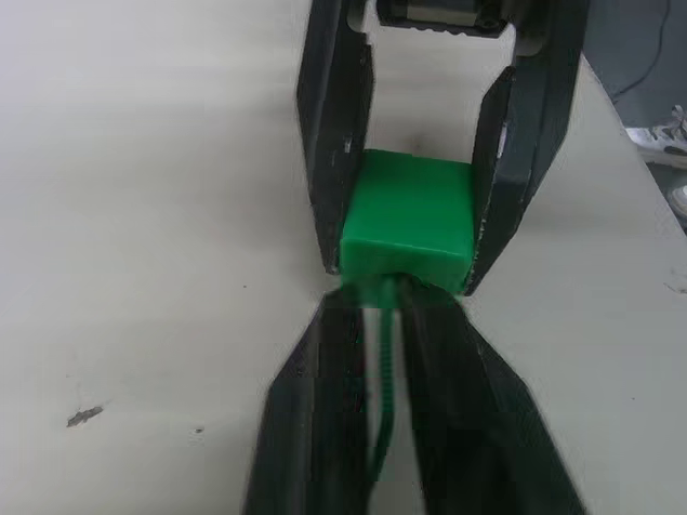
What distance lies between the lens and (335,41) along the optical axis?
8.7cm

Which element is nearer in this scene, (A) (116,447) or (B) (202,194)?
(A) (116,447)

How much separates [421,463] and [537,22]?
9.0 centimetres

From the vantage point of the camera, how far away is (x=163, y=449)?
0.087 metres

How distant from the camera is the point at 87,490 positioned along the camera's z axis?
3.23 inches

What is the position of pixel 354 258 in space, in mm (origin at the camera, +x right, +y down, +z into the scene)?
(2, 0, 90)

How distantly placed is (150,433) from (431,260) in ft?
0.224

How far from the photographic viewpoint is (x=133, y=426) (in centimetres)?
8.9

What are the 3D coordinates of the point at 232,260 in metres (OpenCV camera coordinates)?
(-0.030, 0.001, 0.113)

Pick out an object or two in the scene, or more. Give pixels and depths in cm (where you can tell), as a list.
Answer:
- green block (409, 219): 9.0 cm
- lace (387, 370)

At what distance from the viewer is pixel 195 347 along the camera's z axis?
0.326 ft

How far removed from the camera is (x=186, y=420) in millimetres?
90

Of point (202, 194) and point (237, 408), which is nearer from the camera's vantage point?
point (237, 408)

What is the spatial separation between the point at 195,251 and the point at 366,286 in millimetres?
50

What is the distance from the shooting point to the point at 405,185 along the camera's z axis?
96 millimetres

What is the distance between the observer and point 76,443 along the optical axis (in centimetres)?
8.7

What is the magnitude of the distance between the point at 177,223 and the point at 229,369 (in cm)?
4.6
